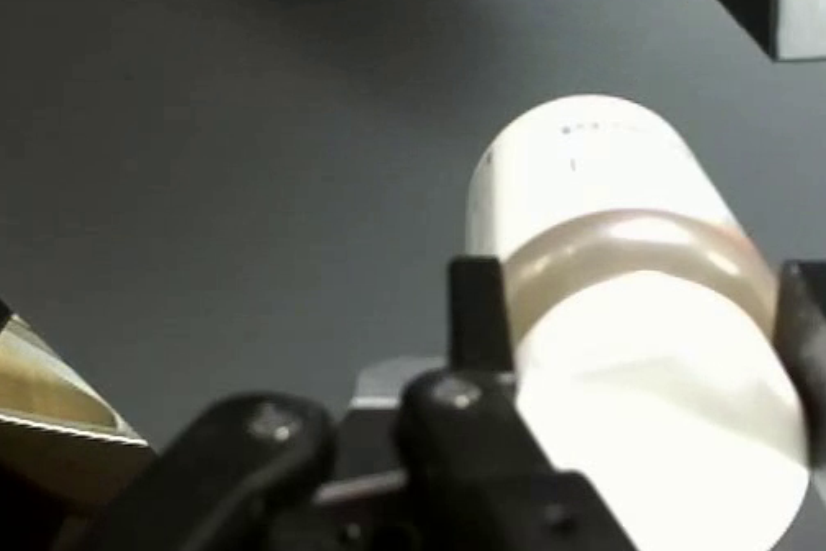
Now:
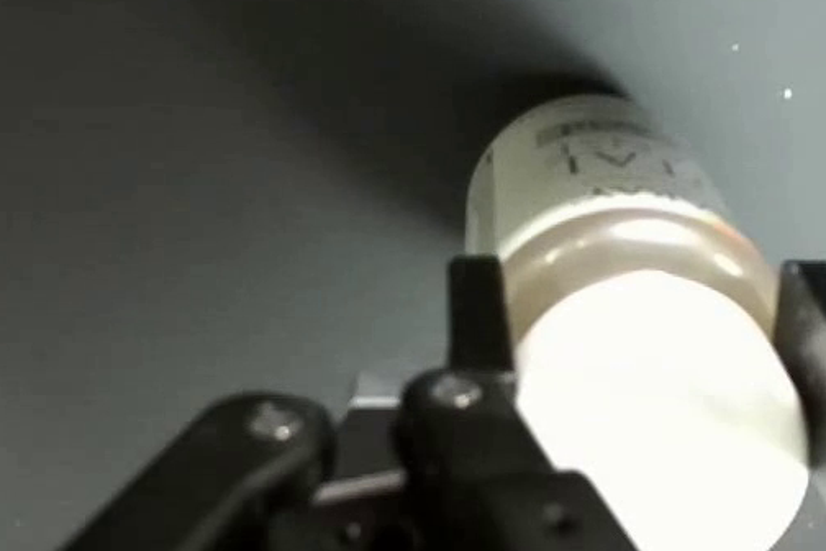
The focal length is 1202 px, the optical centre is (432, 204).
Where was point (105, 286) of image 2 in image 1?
hidden
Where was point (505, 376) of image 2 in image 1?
on the gripper
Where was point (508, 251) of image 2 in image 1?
moved
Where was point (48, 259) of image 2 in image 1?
hidden
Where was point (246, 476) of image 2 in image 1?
on the gripper
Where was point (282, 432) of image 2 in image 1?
on the gripper
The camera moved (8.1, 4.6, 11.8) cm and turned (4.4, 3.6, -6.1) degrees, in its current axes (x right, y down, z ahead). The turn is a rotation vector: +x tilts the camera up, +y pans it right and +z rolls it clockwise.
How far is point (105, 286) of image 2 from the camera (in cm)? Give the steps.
Same point in image 1: hidden, so can't triangulate
Depth ≈ 28.8 cm
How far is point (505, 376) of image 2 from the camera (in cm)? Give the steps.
Same point in image 1: it moves with the camera, so can't triangulate
Depth ≈ 13.1 cm
